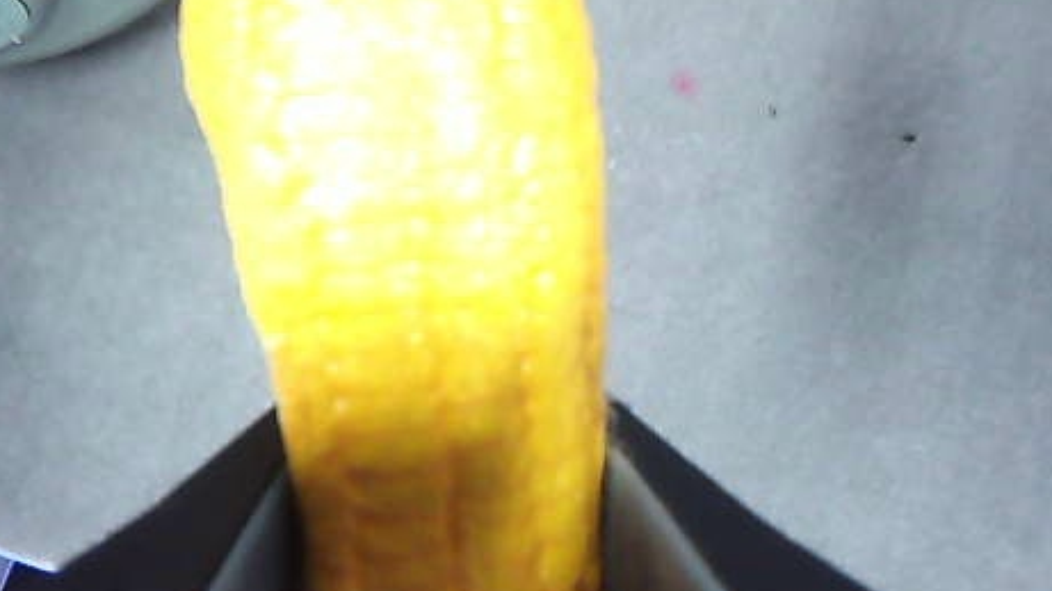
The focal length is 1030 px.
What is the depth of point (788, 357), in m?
0.395
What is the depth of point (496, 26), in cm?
9.5
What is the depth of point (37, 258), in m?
0.431
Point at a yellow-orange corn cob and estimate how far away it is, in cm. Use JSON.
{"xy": [389, 62], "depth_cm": 9.2}
